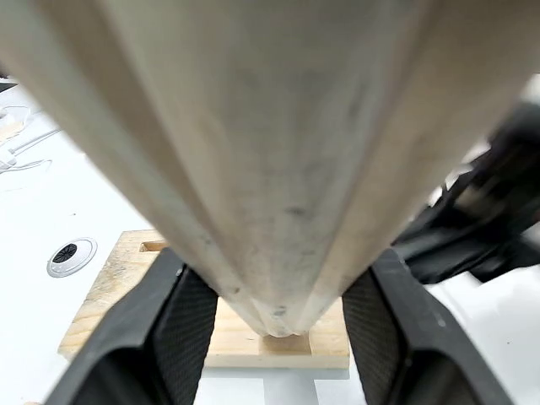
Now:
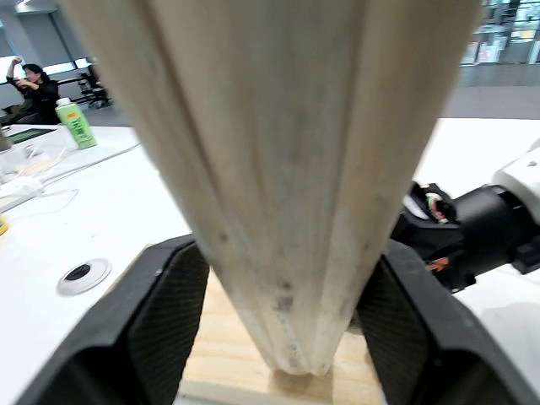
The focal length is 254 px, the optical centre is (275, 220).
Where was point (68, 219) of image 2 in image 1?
[46, 195]
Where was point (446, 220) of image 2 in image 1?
hidden
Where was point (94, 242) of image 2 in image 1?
[76, 220]
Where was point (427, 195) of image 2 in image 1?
hidden
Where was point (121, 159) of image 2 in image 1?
hidden
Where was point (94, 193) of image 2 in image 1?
[68, 164]
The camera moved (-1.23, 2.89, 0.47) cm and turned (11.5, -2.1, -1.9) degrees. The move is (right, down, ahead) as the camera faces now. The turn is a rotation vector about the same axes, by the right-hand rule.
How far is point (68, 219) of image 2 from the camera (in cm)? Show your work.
Same point in image 1: (46, 195)
Lens distortion: small
Without the rotation = (46, 195) rotated by (-11.5, 2.1, 1.9) degrees = (63, 239)
Disparity in y = 239 - 219 = 20 px
Pixels from centre = 239 - 220 = 19 px
Depth = (focal length * move down - pixels from centre * move ahead) / disparity = (254 * 2.89 - 19 * 0.47) / 20 = (734.06 - 8.93) / 20 = 725.13 / 20 = 36.3 cm
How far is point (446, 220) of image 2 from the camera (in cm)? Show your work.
Same point in image 1: hidden, so can't triangulate
Depth by eye: about 15.5 cm
